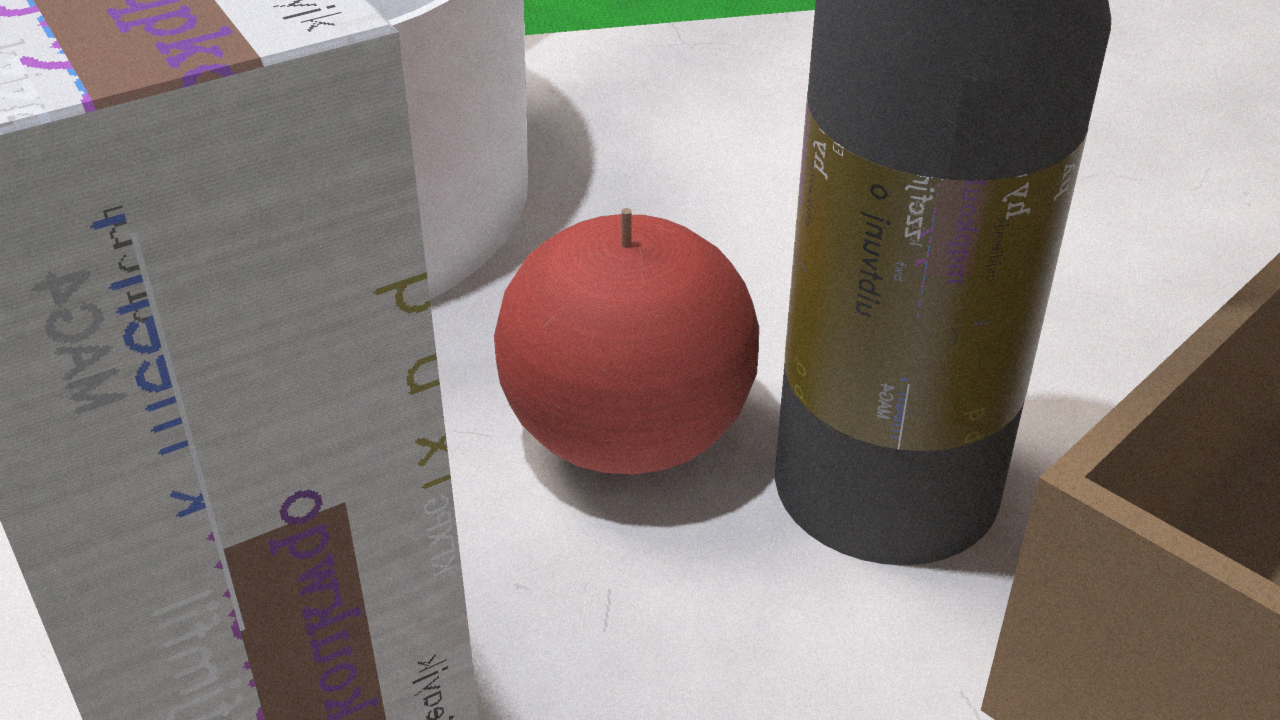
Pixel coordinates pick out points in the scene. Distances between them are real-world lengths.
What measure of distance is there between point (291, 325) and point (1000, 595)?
0.748ft

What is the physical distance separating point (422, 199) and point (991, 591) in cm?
19.4

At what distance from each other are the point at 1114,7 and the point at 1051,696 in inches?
14.78

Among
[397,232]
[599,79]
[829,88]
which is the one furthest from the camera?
[599,79]

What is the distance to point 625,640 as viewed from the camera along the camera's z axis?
0.35 m

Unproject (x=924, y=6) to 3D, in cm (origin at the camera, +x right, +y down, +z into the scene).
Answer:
(5.4, -6.7, 27.3)

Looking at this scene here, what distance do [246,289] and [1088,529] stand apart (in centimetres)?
17.5

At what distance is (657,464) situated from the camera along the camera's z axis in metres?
0.37

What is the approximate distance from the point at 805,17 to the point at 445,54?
0.23m

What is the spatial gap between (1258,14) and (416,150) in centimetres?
37.4

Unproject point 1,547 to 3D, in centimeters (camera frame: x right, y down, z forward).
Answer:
(-16.3, 4.8, 36.9)

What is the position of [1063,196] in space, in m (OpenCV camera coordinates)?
(0.089, -0.035, 0.305)

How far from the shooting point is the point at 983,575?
1.187ft

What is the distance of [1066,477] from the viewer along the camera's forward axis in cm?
28.2

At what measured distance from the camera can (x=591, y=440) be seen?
0.36m

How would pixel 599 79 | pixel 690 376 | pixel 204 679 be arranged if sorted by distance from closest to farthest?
pixel 204 679
pixel 690 376
pixel 599 79

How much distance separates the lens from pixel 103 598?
0.630 ft

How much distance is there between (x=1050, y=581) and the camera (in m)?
0.29

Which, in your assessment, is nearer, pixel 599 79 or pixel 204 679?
pixel 204 679

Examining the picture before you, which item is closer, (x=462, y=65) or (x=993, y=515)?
(x=993, y=515)

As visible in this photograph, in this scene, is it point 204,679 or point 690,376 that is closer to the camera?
point 204,679

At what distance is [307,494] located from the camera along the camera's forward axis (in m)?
0.20

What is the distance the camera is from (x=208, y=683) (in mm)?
212
